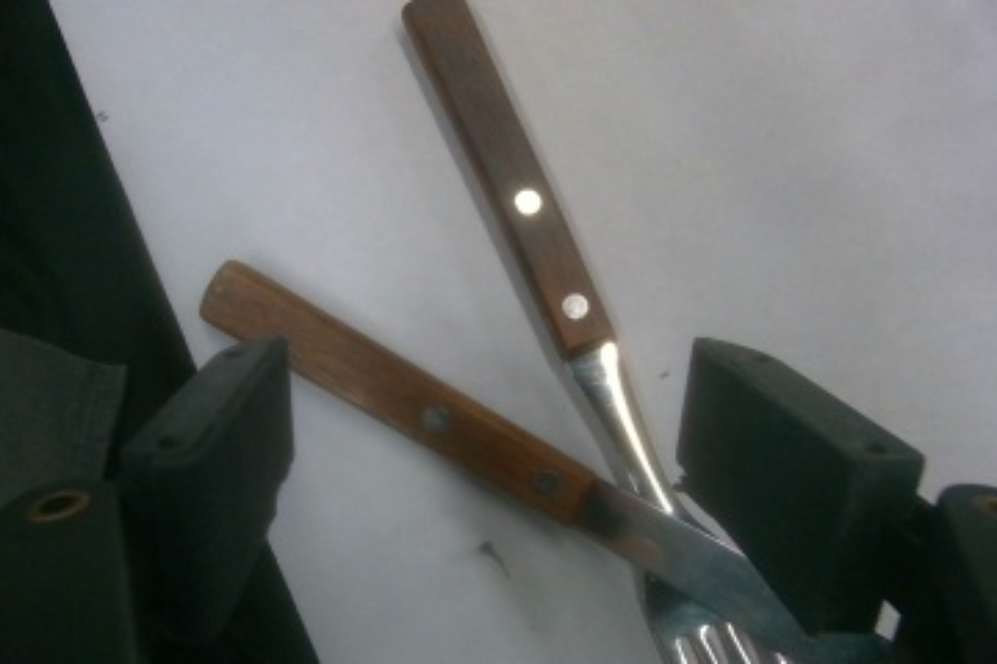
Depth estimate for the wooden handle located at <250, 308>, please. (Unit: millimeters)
143

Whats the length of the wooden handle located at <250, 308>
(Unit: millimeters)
100

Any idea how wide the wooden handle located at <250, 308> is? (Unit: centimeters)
1.4

